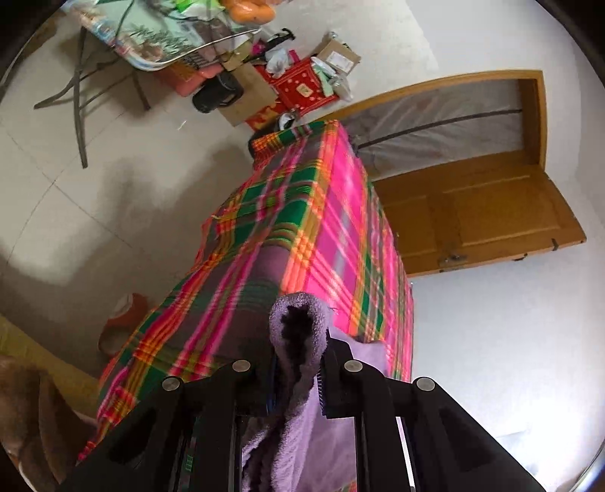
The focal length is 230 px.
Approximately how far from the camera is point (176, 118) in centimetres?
81.8

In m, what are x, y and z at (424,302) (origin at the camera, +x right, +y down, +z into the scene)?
(0.805, 0.271, 1.371)

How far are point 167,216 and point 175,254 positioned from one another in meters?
0.148

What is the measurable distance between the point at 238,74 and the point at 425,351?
184.7cm

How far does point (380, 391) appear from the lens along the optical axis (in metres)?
0.065

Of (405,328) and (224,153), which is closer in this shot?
(405,328)

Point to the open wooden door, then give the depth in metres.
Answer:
(492, 212), 1.122 metres

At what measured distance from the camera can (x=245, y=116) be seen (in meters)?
1.096

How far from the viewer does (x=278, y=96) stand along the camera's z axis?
1.009 m

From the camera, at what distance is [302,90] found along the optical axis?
946 millimetres

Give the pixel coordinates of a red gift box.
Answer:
[303,85]

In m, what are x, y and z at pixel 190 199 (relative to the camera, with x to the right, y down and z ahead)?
(-0.463, -0.256, 0.874)

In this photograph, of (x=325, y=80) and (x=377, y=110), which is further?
(x=377, y=110)

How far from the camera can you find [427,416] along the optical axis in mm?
52

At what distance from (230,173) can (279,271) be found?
106.3 cm

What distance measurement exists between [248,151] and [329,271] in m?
1.205

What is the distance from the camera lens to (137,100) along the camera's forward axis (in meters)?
0.626

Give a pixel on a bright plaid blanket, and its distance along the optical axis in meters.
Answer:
[333, 227], 0.298 meters

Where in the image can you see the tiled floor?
(76, 197)

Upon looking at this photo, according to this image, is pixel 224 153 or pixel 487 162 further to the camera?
pixel 487 162

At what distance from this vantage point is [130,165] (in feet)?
2.101

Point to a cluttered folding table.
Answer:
(151,42)
